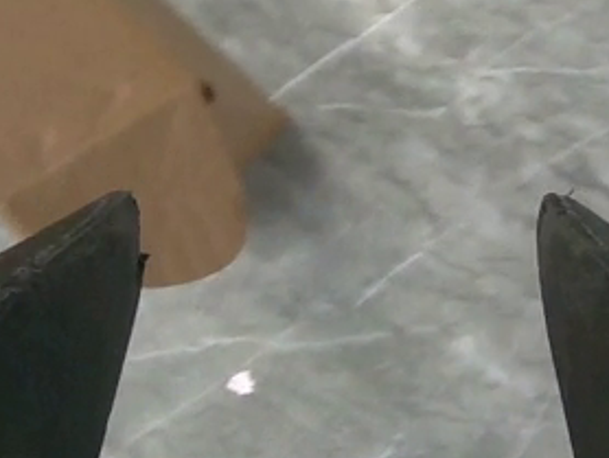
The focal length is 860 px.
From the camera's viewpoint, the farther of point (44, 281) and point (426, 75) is point (426, 75).
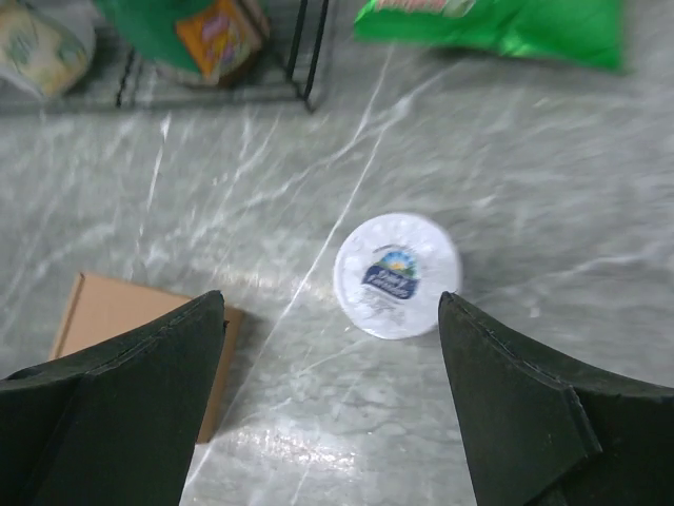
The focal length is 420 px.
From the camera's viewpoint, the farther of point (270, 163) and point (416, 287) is point (270, 163).
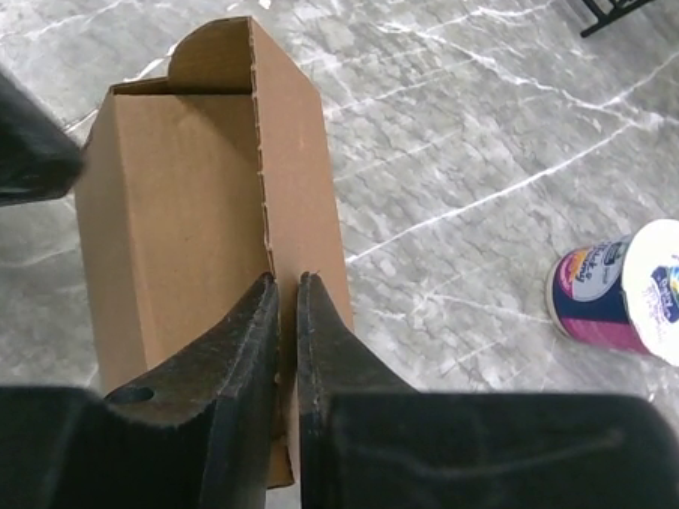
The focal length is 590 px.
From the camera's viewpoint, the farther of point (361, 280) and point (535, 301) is point (535, 301).
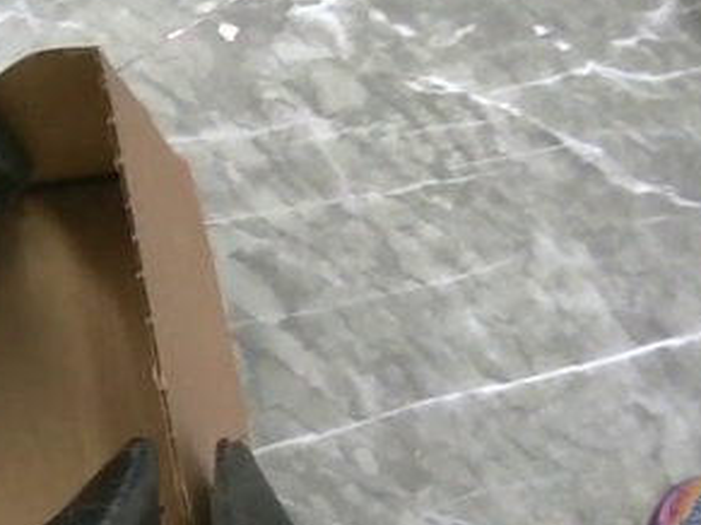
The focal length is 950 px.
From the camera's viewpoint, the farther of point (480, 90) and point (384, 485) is point (480, 90).
